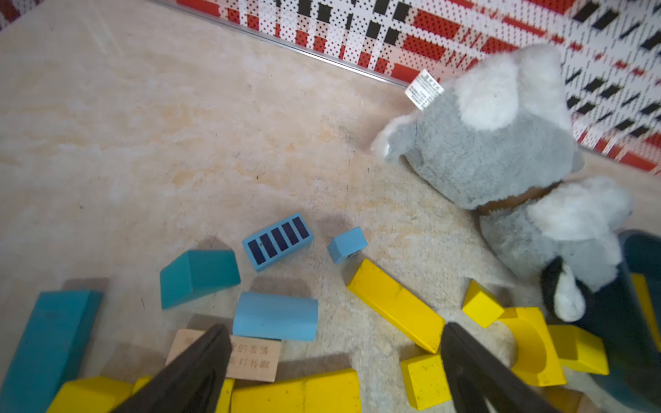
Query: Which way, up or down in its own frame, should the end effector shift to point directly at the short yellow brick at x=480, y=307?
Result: Down
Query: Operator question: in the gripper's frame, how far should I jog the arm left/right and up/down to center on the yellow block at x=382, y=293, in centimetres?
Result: Right by 4.4 cm / down by 7.4 cm
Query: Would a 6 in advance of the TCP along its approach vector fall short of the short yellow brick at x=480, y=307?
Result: No
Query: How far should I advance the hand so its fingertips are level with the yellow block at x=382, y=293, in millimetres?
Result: 91 mm
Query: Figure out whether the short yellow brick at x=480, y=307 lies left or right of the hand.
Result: Right
